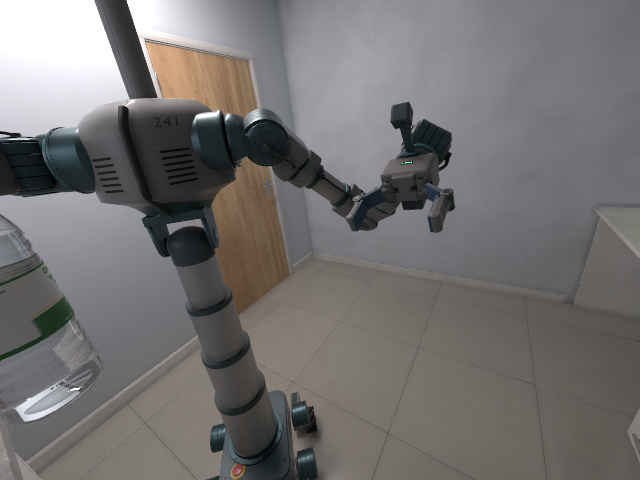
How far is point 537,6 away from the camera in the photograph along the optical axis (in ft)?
4.677

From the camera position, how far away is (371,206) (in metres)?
0.388

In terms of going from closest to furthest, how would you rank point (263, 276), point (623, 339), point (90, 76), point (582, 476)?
1. point (582, 476)
2. point (90, 76)
3. point (623, 339)
4. point (263, 276)

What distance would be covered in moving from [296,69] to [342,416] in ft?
8.901

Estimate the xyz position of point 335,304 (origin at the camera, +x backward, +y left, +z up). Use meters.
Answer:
(-2.222, -0.136, -0.566)

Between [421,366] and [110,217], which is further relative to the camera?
[421,366]

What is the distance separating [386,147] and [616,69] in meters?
1.309

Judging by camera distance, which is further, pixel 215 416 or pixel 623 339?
pixel 623 339

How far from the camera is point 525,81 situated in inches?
61.57

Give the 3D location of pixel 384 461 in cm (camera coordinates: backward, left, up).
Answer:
(-113.6, -28.9, -99.4)

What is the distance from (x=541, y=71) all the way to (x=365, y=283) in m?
1.933

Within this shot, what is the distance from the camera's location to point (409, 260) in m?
2.452

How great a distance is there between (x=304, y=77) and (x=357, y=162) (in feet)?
2.990

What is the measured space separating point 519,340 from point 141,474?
2.238m

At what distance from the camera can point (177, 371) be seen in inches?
68.95

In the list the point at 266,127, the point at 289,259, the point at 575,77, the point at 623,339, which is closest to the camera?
the point at 266,127

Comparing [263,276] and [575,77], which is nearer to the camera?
[575,77]

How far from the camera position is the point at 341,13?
1.961 metres

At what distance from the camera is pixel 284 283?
2653 mm

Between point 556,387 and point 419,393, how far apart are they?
70.8 centimetres

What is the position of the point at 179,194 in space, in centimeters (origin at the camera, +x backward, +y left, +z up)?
(-49.4, 27.4, 8.9)

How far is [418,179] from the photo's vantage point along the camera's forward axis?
0.351 metres

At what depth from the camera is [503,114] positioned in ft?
5.504
